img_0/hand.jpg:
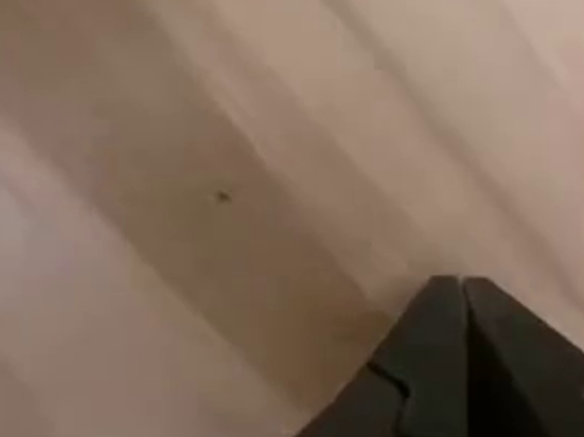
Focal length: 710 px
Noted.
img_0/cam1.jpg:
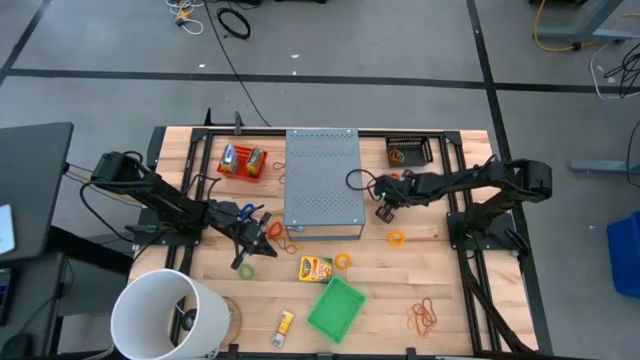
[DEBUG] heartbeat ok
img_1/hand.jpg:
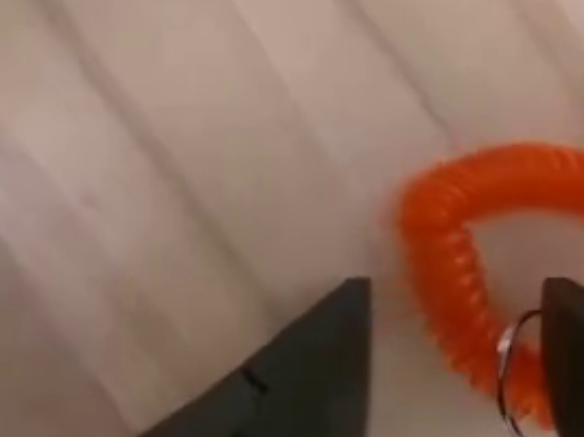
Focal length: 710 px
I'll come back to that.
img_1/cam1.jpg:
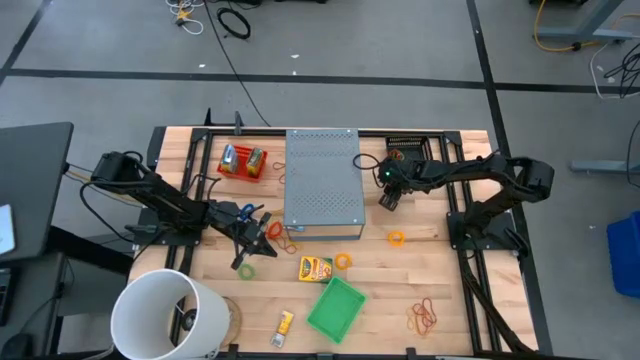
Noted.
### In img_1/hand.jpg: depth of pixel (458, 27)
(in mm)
110

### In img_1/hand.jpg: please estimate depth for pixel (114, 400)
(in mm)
110

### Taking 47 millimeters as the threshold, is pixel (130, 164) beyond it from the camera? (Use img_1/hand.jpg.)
yes

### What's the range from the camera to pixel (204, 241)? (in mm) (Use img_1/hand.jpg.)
110

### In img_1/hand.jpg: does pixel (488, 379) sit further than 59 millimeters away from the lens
yes

